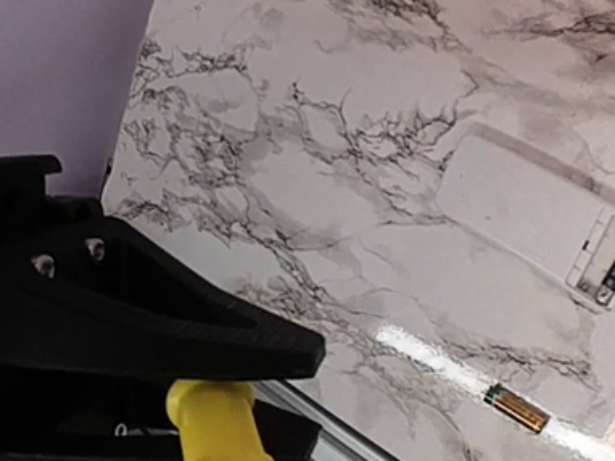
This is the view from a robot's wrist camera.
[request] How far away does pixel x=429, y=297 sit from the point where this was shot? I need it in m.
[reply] Measured from the camera, pixel x=429, y=297 is 0.360 m away.
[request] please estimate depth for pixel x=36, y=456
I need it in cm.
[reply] The distance from the camera to pixel x=36, y=456 is 10.4 cm.
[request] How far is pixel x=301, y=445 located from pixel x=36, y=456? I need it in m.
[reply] distance from pixel x=301, y=445 to pixel x=36, y=456 is roughly 0.059 m
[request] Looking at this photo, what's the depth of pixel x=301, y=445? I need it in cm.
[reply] In this image, the depth of pixel x=301, y=445 is roughly 11.8 cm.
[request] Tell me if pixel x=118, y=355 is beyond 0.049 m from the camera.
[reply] yes
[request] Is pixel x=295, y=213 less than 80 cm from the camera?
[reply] yes
